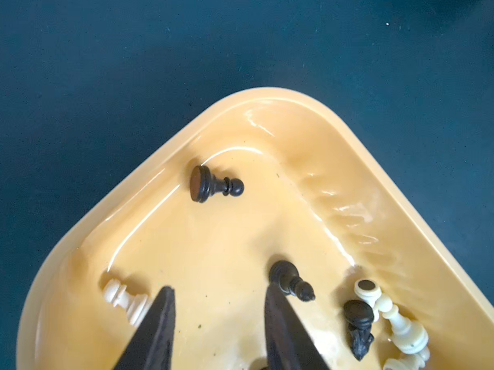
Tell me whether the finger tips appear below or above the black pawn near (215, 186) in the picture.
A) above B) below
B)
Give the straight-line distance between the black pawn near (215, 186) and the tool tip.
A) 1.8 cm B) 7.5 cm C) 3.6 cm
B)
